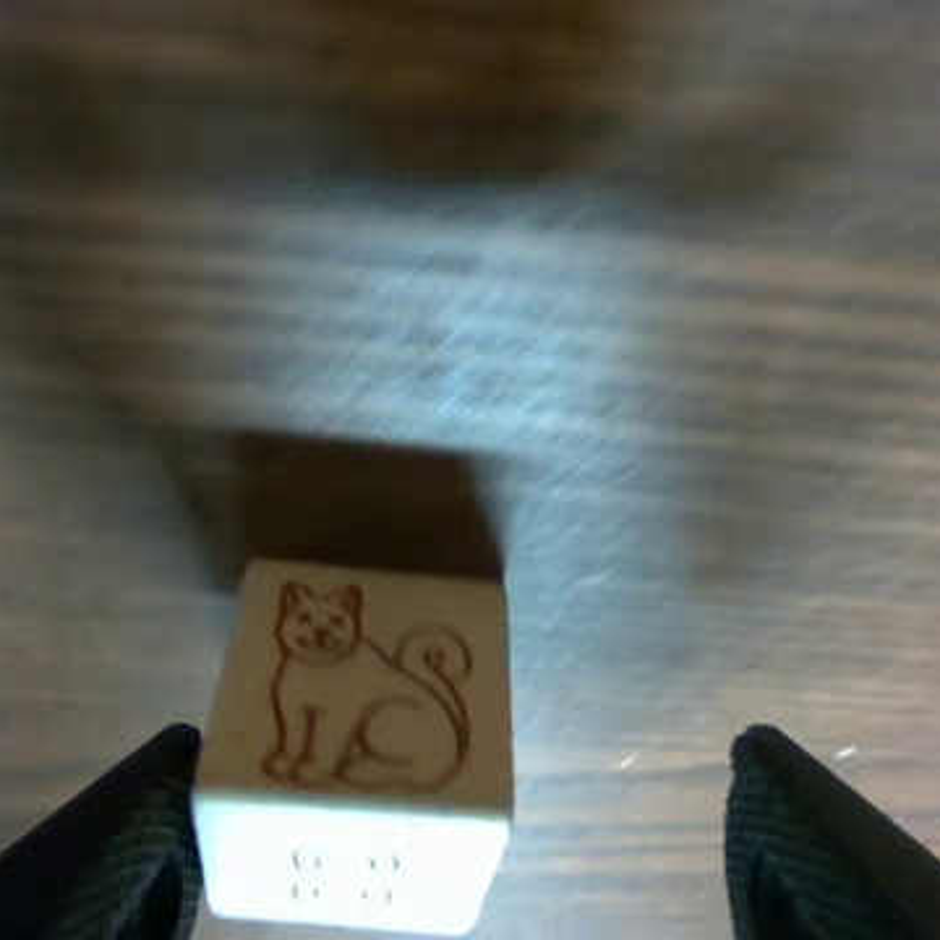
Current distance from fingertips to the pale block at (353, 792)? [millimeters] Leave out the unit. 18
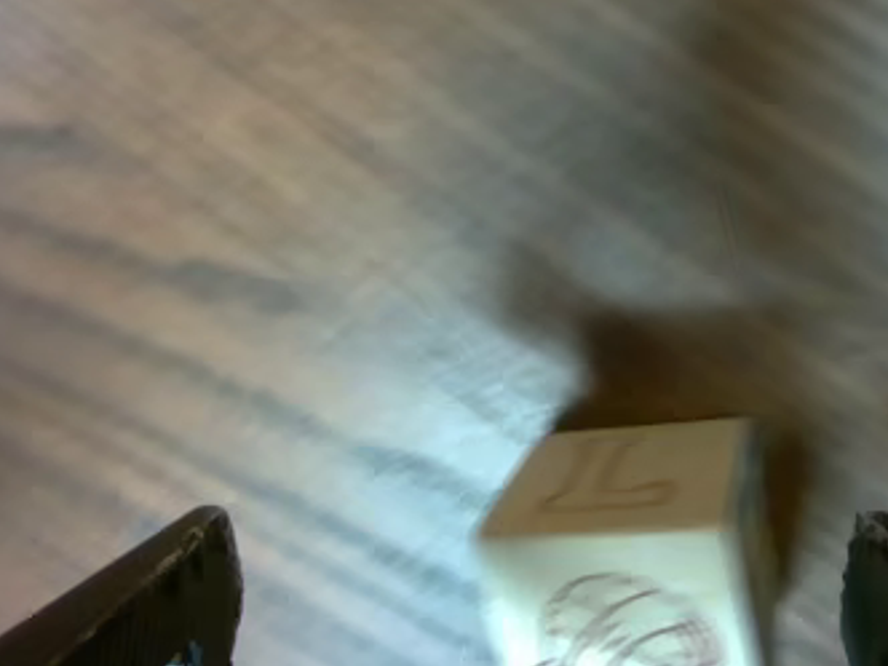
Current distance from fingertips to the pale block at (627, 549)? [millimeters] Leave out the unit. 10
